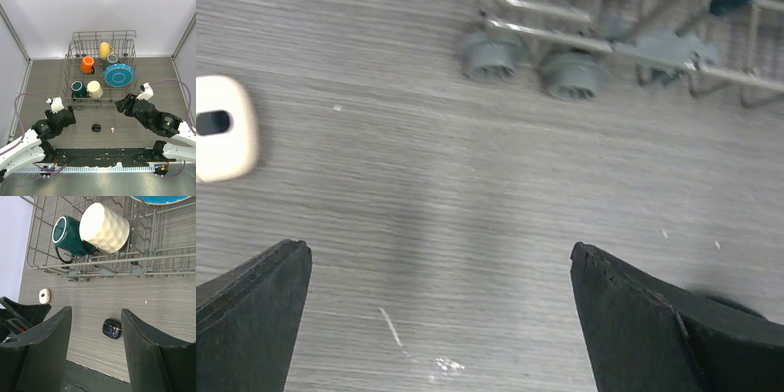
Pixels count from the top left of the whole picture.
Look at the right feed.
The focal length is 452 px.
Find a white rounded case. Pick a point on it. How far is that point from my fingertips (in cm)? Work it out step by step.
Where the fingertips would meet: pixel (440, 257), depth: about 14.9 cm
White rounded case: pixel (208, 126), depth: about 21.9 cm
Ahead = object depth - fingertip depth = 21.9 - 14.9 = 7.0 cm
Right of the fingertips: about -11.5 cm
Down from the fingertips: about -5.5 cm
Total distance = sqrt(ahead^2 + right^2 + down^2) = sqrt(7.0^2 + (-11.5)^2 + (-5.5)^2) = 14.5 cm
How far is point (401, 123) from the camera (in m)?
0.252
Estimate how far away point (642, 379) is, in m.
0.098
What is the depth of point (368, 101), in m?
0.250
